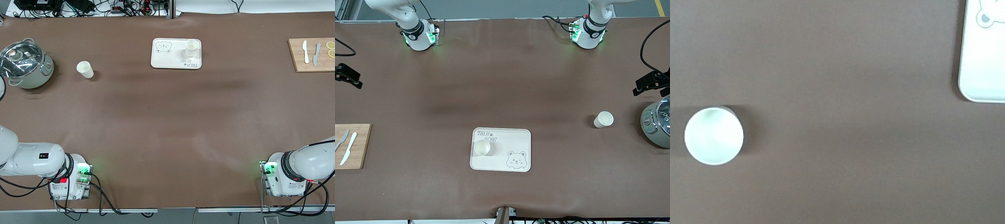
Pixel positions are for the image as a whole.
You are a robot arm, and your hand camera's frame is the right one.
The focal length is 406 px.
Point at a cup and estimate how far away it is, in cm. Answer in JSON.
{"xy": [713, 136], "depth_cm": 53.9}
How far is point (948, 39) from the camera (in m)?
0.637
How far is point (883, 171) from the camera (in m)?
0.656
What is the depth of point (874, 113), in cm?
64.1
